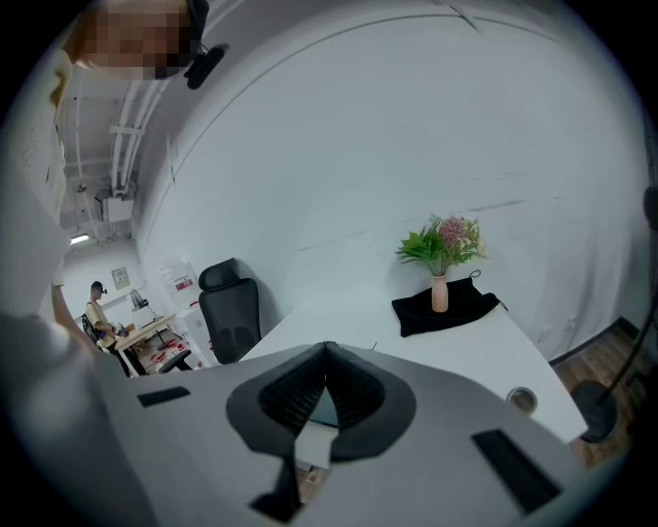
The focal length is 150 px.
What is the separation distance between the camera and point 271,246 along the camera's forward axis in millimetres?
778

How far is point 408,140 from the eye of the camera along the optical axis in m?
0.437

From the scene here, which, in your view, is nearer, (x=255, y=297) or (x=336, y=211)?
(x=336, y=211)

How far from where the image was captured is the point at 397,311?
515mm

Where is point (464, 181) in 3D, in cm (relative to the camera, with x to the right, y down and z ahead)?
(48.3, -30.1, 40.8)

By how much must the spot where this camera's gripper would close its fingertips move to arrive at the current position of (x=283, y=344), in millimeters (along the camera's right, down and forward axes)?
(-162, 239, 430)

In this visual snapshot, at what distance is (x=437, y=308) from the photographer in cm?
44.9

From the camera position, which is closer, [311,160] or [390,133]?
[390,133]

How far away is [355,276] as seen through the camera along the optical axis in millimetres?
658

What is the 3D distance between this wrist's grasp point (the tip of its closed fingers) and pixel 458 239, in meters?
0.429

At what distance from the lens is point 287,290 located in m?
0.819

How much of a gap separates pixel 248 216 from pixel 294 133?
48.8 cm

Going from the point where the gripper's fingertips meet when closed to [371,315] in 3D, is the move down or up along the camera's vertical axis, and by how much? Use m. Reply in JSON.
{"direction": "down", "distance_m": 0.136}

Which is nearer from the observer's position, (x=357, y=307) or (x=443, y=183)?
(x=443, y=183)

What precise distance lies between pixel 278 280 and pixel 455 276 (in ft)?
2.738

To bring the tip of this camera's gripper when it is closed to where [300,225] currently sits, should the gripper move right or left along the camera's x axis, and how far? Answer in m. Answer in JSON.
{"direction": "left", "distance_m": 0.119}

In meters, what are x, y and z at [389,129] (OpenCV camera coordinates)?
(0.226, -0.511, 0.447)

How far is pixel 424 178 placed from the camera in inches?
18.16

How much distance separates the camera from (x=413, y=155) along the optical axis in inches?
17.69

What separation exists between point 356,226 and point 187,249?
5.116 ft

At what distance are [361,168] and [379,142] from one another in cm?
12.3

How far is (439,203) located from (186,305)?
6.330 ft

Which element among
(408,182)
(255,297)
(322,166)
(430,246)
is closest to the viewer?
(430,246)

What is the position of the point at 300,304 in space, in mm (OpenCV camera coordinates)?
(-148, 202, 811)

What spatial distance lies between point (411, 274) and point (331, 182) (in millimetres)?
485

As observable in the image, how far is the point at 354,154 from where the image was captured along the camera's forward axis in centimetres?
52.3

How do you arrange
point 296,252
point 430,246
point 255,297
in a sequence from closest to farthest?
point 430,246 → point 296,252 → point 255,297
